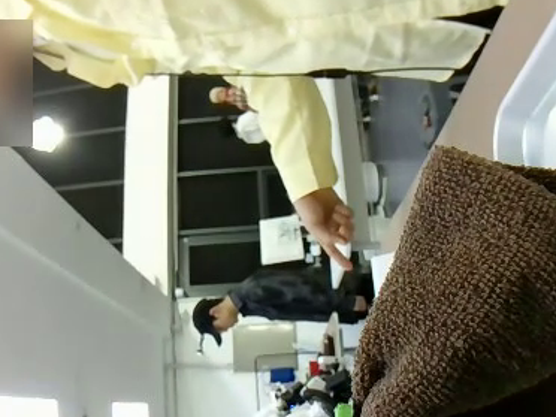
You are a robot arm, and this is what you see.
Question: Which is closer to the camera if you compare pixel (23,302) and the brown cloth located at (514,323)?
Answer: brown cloth located at (514,323)

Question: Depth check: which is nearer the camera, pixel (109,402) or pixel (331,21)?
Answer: pixel (331,21)

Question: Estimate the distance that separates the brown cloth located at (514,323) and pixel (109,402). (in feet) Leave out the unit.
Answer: 14.0

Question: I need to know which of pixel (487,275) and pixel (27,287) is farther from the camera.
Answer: pixel (27,287)

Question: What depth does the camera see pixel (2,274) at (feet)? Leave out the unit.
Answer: 8.7

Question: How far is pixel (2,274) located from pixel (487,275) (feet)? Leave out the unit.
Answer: 9.8

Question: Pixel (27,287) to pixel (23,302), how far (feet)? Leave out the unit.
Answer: 0.3

